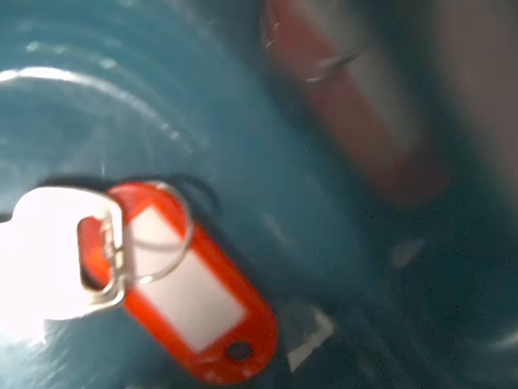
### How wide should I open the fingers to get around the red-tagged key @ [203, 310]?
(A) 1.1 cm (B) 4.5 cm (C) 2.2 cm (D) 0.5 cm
C

